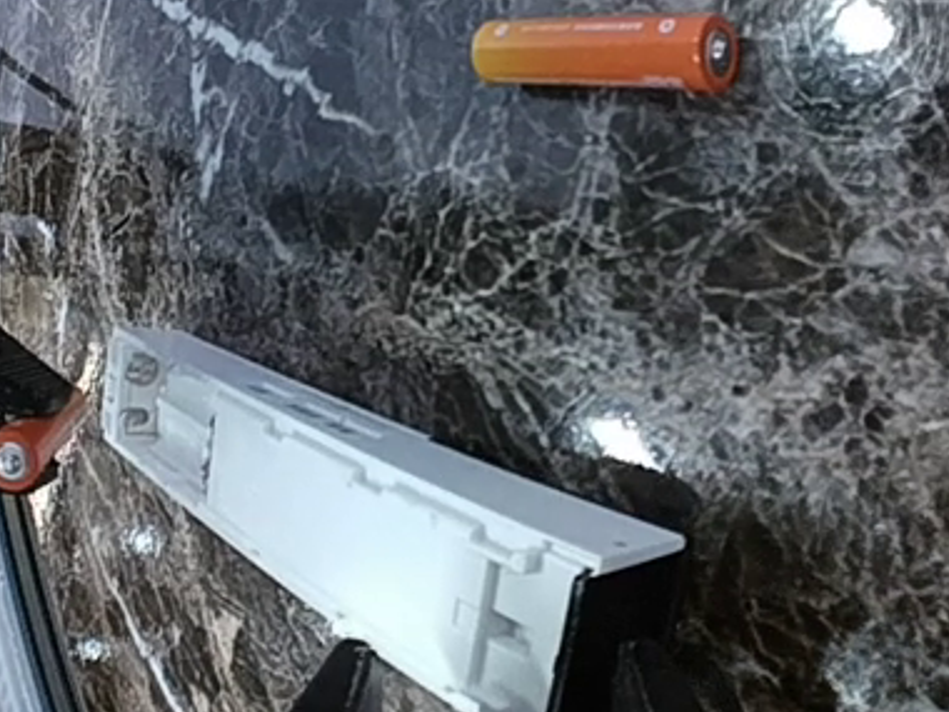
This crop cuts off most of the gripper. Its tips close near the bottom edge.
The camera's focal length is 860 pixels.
Measured from the fingertips, the battery at 688,53 is 0.080 metres away.
